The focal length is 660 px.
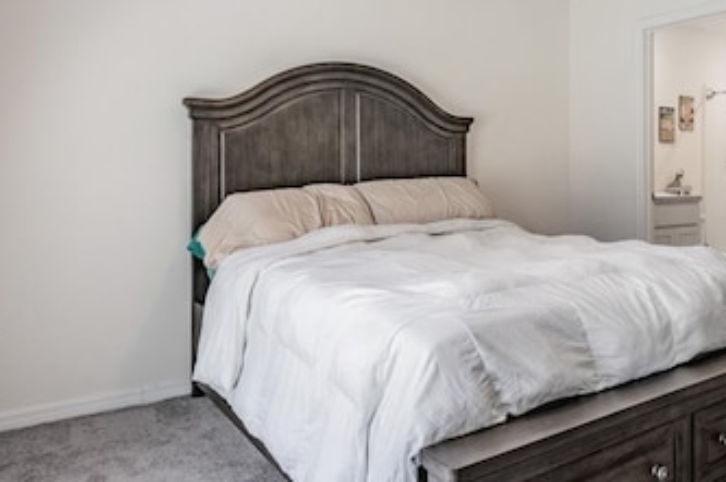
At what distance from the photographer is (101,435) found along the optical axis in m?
2.99

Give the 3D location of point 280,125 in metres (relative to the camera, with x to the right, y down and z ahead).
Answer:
(-0.40, -0.59, 3.46)

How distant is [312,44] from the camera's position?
3624mm

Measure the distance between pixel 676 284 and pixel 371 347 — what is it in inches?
39.3

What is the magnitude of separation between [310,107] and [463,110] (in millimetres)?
1089

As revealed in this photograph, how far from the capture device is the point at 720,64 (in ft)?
16.9

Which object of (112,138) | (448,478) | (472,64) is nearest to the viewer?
(448,478)

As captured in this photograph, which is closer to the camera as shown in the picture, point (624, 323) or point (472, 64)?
point (624, 323)

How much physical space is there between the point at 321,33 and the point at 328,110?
1.45ft

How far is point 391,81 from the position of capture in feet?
12.2

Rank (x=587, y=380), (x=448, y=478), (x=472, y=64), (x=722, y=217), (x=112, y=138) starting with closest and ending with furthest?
(x=448, y=478)
(x=587, y=380)
(x=112, y=138)
(x=472, y=64)
(x=722, y=217)

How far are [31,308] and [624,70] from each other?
11.5 feet

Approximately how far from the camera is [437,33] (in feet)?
13.1

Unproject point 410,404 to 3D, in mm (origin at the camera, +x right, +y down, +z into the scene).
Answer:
(117, 361, 1526)

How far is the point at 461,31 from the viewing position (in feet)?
13.4

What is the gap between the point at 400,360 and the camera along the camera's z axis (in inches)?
63.4

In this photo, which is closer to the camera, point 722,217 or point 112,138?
point 112,138

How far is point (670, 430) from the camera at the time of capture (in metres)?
1.75

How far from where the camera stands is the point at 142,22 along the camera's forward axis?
324 centimetres

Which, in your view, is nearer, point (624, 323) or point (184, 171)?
point (624, 323)

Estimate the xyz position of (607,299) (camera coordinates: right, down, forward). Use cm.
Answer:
(71, 17, 185)

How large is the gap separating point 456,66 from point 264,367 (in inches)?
97.7

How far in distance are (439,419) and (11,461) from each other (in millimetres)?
1947
